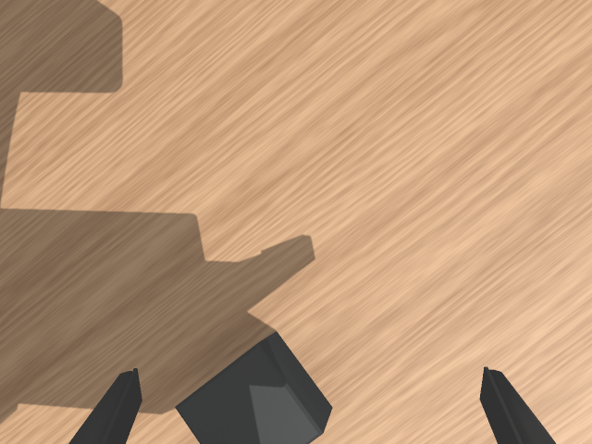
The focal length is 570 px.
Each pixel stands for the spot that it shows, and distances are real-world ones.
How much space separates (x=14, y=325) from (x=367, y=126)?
0.154 meters

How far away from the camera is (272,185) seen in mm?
210

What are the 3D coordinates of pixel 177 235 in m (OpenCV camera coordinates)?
(-0.044, 0.005, 0.215)

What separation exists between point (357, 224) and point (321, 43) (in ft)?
0.223

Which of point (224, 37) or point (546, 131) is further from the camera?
point (224, 37)

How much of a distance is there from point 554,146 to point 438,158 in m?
0.039

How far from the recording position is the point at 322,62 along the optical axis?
211mm

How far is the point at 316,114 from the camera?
210mm

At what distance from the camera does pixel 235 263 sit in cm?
21.0

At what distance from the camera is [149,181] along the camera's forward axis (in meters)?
0.218

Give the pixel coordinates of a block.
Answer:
(258, 400)

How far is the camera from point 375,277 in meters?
0.202

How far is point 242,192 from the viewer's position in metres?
0.212

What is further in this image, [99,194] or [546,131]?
[99,194]

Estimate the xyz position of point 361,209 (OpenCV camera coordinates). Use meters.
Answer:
(0.023, -0.004, 0.205)

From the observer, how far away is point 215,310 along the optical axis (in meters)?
0.210

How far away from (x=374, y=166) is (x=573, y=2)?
0.292 feet
